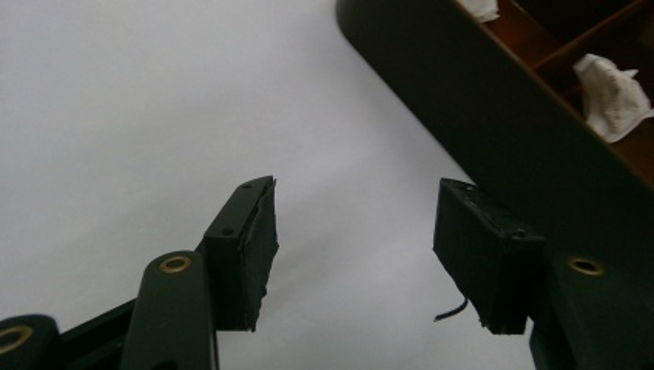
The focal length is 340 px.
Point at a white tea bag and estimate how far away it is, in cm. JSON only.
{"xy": [616, 102], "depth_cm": 17.2}
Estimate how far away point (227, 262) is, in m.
0.07
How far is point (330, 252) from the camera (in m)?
0.15
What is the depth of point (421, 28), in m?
0.15
